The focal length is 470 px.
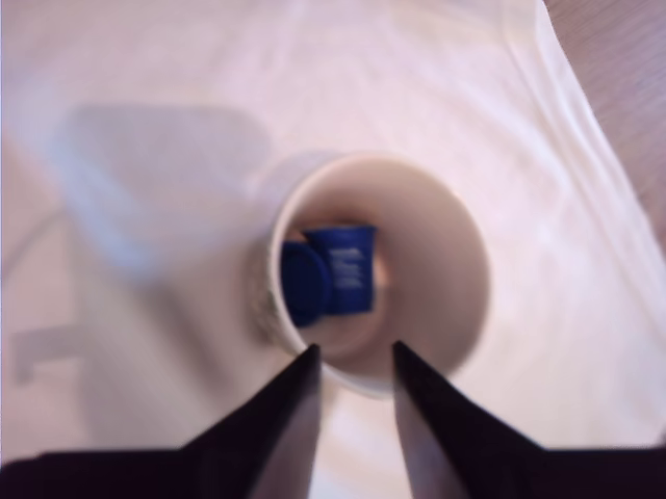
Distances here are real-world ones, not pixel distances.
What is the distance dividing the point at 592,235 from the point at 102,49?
344 millimetres

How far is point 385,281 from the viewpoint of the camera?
0.922ft

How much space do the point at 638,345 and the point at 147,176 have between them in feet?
1.129

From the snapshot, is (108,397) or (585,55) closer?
(108,397)

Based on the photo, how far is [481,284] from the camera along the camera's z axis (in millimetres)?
216

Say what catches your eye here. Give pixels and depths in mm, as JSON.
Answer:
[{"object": "blue coffee capsule", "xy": [324, 273], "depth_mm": 249}]

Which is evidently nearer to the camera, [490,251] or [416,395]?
[416,395]

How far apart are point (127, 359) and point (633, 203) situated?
0.375 meters

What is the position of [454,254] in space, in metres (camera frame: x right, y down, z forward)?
(0.057, 0.003, 0.228)

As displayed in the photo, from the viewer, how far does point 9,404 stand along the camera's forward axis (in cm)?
20.8

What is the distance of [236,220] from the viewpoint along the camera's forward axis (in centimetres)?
26.2

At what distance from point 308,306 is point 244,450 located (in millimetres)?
174

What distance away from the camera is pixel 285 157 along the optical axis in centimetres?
28.1

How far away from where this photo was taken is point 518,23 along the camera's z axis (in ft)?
1.223

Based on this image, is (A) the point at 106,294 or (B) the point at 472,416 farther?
(A) the point at 106,294

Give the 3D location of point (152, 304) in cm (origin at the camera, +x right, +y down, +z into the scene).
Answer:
(-9.3, 2.8, 23.7)

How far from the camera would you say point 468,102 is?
1.113 feet

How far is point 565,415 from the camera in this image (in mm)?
302
